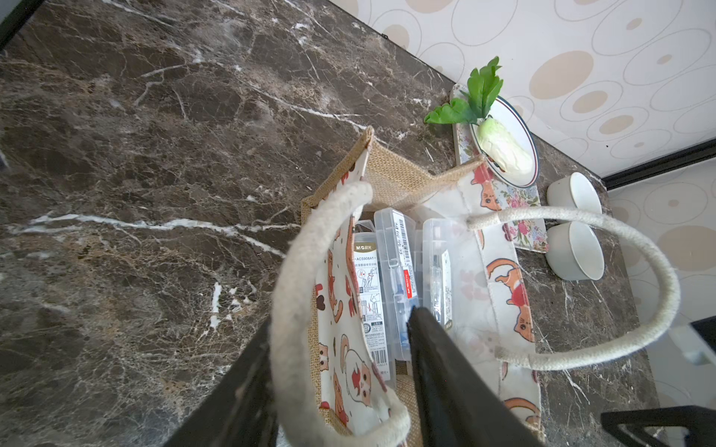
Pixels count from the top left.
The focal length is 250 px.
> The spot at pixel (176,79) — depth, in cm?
27.8 centimetres
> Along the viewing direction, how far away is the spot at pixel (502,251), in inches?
9.0 inches
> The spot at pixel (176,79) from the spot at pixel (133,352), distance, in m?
0.261 metres
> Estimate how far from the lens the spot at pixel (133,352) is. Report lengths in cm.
20.6 centimetres
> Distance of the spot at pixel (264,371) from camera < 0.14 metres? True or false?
True
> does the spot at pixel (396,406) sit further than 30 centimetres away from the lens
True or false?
False
